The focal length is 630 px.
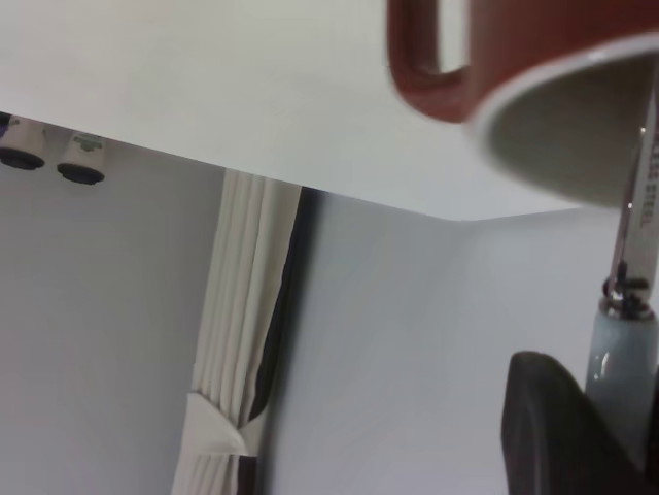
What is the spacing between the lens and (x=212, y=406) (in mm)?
1227

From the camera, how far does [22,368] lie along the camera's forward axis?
1.29 meters

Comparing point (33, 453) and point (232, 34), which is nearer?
point (232, 34)

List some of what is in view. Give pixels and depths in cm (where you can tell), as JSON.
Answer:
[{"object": "cup", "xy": [535, 53], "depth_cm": 8.1}, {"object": "spoon", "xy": [640, 205]}]

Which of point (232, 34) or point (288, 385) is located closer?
point (232, 34)

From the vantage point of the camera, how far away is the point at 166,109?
1.562 feet

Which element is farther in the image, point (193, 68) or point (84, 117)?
point (84, 117)

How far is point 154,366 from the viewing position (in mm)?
1363

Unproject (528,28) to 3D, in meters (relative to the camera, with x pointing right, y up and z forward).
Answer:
(0.025, 0.029, 0.082)

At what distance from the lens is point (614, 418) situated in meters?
0.10

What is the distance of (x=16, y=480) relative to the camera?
1.29 meters

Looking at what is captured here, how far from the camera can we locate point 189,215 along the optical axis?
1387 millimetres

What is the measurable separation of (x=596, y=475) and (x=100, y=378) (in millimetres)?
1374

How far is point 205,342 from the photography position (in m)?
1.29

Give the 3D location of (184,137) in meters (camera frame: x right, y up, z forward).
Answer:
(-0.133, 0.103, 0.554)

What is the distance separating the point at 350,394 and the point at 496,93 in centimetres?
85.1

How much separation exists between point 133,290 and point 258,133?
94.8cm

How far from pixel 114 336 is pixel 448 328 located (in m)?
0.87
